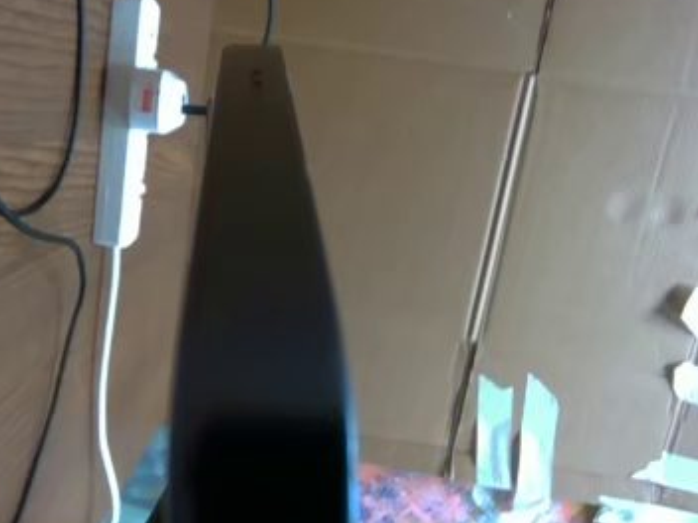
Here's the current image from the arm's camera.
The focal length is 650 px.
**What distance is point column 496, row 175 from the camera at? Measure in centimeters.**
Around 93.9 centimeters.

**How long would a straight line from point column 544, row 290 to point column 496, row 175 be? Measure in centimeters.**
Around 17.9 centimeters.

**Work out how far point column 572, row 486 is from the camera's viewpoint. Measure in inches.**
Around 40.0 inches.

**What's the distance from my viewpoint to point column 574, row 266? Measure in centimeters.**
Around 96.3 centimeters.

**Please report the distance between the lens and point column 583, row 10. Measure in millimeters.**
Around 906 millimeters.

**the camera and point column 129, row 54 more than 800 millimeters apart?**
No.

